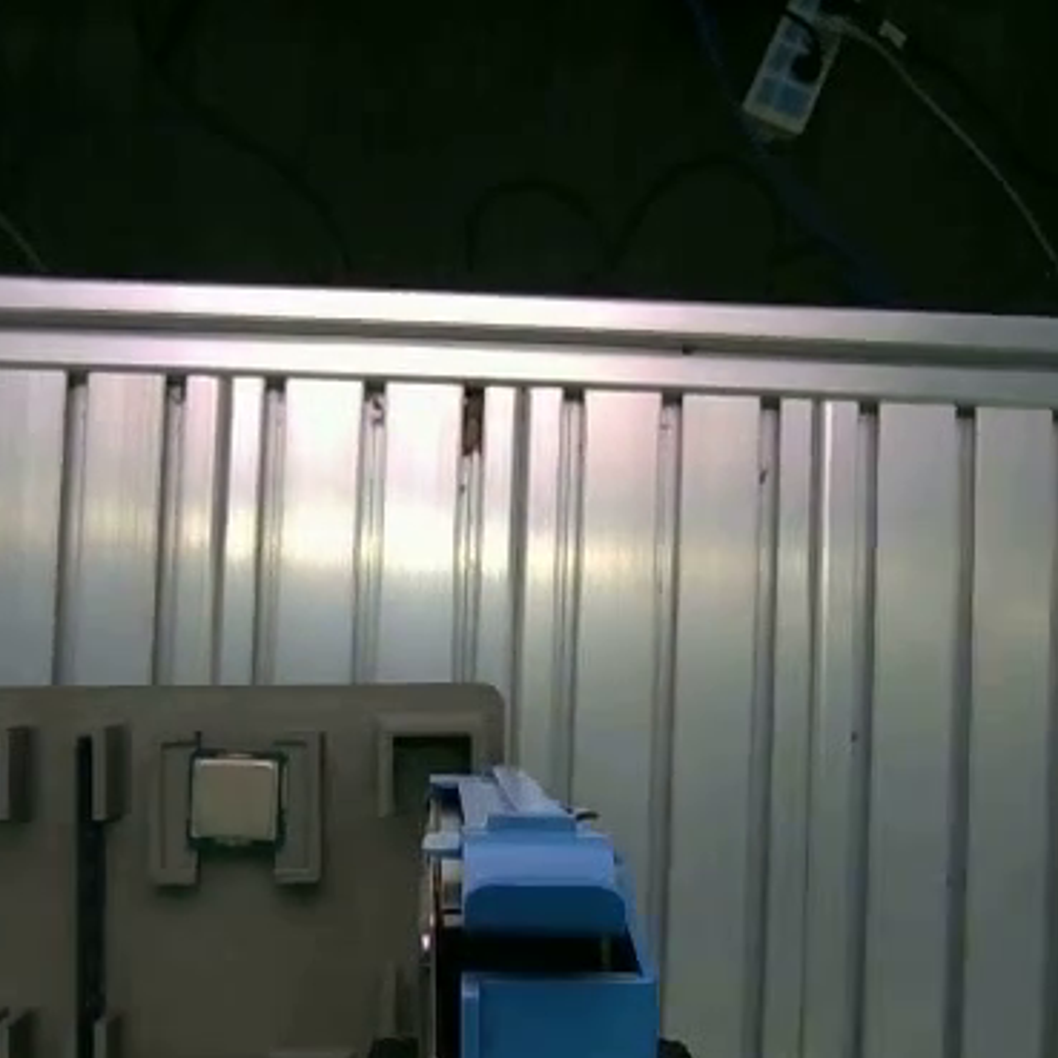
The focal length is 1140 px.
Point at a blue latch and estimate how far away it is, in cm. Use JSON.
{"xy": [557, 1033], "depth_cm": 11.7}
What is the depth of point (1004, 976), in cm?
45.2
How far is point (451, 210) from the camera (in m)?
1.302
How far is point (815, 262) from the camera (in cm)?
130.6
